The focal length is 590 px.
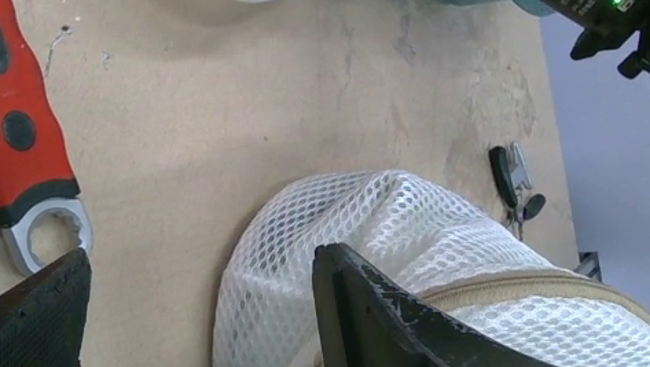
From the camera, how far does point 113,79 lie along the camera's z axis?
241 mm

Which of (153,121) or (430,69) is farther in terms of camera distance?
(430,69)

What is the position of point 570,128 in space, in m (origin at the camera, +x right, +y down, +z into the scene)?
(0.296, -0.068, 0.764)

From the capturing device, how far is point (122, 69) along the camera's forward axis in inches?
9.65

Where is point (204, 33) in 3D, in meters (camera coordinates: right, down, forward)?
(-0.061, -0.075, 0.287)

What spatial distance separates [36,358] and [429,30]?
444mm

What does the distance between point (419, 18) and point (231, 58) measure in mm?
231

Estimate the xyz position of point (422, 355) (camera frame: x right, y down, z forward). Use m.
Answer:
(0.013, 0.023, 0.084)

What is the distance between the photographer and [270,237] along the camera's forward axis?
27.1 centimetres

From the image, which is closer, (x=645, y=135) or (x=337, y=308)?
(x=337, y=308)

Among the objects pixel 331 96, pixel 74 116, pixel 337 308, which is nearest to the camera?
pixel 337 308

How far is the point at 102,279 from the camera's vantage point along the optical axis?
0.229 meters

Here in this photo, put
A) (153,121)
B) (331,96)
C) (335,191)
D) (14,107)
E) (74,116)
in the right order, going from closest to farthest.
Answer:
(14,107)
(74,116)
(153,121)
(335,191)
(331,96)

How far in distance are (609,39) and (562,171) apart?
18.13 inches

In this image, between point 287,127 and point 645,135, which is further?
point 645,135

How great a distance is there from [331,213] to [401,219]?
0.031m

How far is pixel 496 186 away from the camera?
0.571m

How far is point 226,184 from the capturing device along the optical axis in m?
0.290

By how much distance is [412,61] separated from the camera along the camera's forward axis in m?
0.466

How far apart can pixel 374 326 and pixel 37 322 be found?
6.1 cm

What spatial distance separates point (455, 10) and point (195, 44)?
32.8cm

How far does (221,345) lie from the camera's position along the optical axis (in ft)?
0.866

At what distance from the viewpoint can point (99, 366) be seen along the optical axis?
224mm
